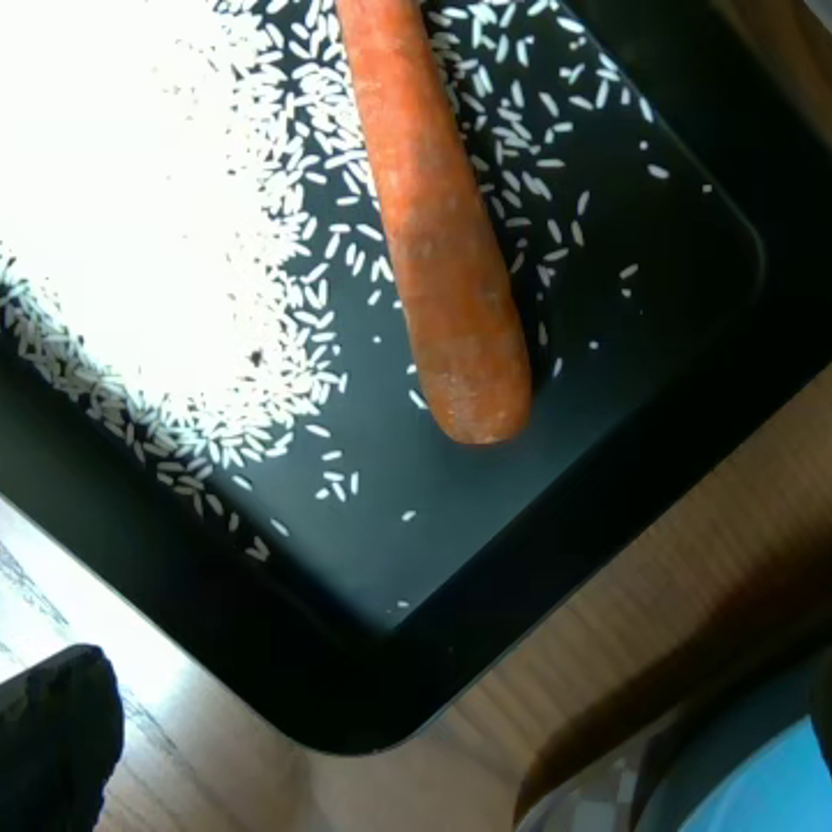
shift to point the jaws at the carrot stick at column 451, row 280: left 0.2 cm and up 2.3 cm
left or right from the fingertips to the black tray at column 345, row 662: left
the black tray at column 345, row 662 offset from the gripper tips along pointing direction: 9.4 cm
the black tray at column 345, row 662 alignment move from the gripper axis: left 3.3 cm and down 8.8 cm
